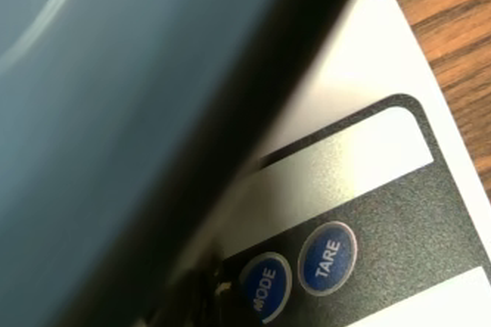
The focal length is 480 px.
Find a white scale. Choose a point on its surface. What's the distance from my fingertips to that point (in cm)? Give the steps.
Where the fingertips would meet: at (209, 295), depth ≈ 9.5 cm
White scale: at (370, 264), depth ≈ 9.7 cm
Forward = object depth - fingertip depth = 9.7 - 9.5 = 0.2 cm
Right of the fingertips ≈ 3.3 cm
Down from the fingertips ≈ -0.6 cm
Total distance = √(forward² + right² + down²) = √(0.2² + 3.3² + (-0.6)²) = 3.4 cm
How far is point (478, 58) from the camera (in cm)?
11.3
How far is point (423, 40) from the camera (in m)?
0.114
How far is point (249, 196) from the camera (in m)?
0.096
